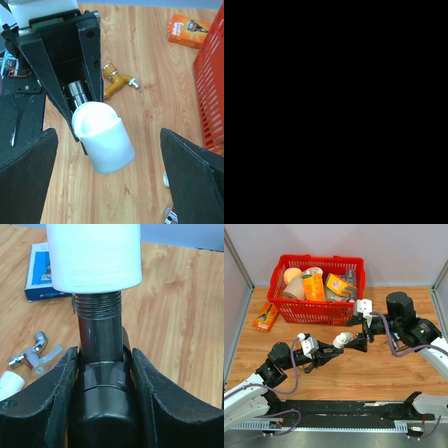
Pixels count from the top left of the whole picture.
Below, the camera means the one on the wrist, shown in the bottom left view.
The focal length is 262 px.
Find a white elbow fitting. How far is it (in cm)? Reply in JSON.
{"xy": [94, 243], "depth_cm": 8.8}
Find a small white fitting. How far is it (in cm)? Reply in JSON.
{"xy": [6, 384], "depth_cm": 39.2}
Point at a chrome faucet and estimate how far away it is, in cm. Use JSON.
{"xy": [34, 353], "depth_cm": 44.6}
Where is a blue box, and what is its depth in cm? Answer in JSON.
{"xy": [40, 273], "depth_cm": 58.7}
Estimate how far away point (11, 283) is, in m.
0.61
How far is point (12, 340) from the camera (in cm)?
49.5
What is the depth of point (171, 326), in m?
0.50
